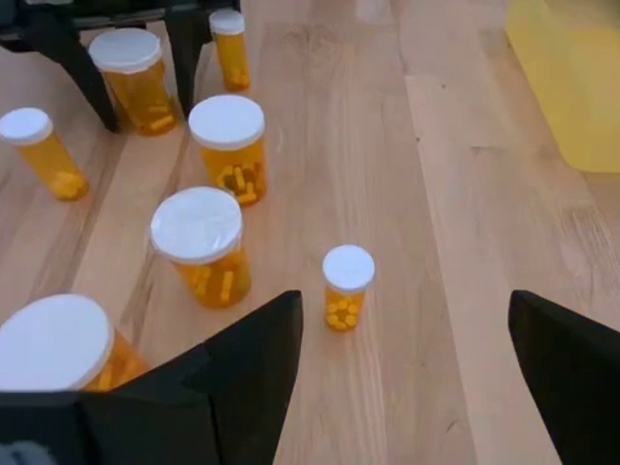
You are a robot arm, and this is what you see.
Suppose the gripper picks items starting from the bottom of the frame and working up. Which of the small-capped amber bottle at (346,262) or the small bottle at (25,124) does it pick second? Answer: the small bottle
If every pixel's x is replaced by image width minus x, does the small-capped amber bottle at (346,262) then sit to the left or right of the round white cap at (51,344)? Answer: left
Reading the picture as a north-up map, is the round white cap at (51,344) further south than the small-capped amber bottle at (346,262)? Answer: yes
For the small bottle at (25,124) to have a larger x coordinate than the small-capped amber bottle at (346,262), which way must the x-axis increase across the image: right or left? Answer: left
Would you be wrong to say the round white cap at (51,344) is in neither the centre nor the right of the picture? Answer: no
